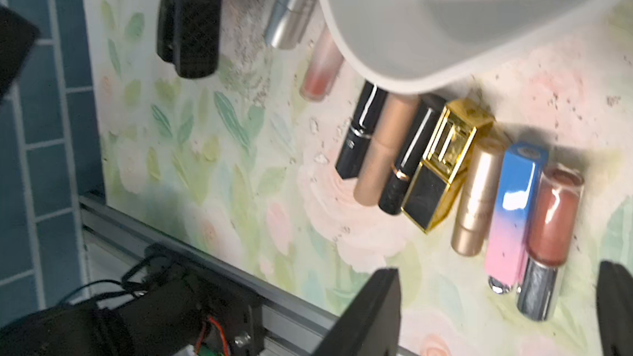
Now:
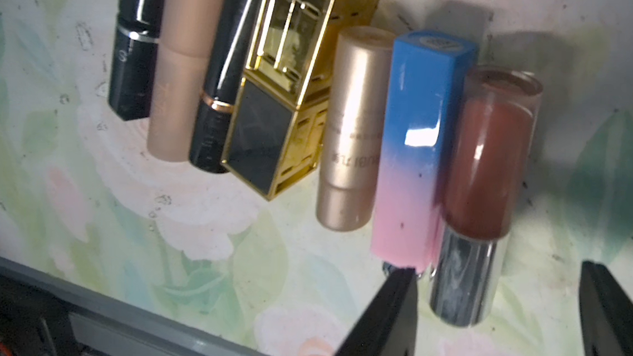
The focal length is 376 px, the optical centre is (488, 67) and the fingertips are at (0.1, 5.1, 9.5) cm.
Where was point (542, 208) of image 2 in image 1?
[585, 253]
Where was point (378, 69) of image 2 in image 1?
[495, 165]
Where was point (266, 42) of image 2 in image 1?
[436, 146]
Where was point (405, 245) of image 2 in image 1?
[504, 267]
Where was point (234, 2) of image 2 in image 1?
[418, 121]
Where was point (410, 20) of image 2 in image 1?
[510, 135]
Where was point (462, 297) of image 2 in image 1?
[537, 301]
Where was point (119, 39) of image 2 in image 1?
[349, 134]
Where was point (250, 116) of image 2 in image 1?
[422, 184]
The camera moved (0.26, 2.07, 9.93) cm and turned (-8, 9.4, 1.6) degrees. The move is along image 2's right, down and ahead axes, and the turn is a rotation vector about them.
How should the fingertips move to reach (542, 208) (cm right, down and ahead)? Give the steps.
Same point in image 1: (585, 253)
Lens distortion: small, but non-square pixels can throw off triangulation
Depth: about 12.5 cm
Right of the camera: about 1.8 cm
Down from the camera: about 4.4 cm
Offset = (right, down, depth) - fingertips = (1.8, 4.4, 12.5) - (0.1, 5.1, 9.5) = (1.7, -0.7, 3.0) cm
Would the fingertips close on that exact spot? no
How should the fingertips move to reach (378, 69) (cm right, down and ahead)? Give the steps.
Same point in image 1: (495, 165)
Lens distortion: small
Without the rotation = (495, 165) rotated by (8, -9.4, -1.6) degrees = (435, 112)
Parallax in x = 435 - 378 = 57 px
Pixels from centre = 435 - 488 = -53 px
Depth = (focal length * move right - pixels from centre * move ahead) / parallax = (376 * 0.26 - (-53) * 9.93) / 57 = (97.76 - (-526.29)) / 57 = 624.05 / 57 = 10.9 cm
Right of the camera = (x - centre x) * depth / focal length = (378 - 488) * 10.9 / 376 = -3.2 cm
Down from the camera = (y - centre y) * depth / focal length = (69 - 67) * 10.9 / 376 = 0.1 cm
Offset = (right, down, depth) - fingertips = (-3.2, 0.1, 10.9) - (0.1, 5.1, 9.5) = (-3.3, -5.0, 1.4) cm
Would the fingertips close on that exact spot? no
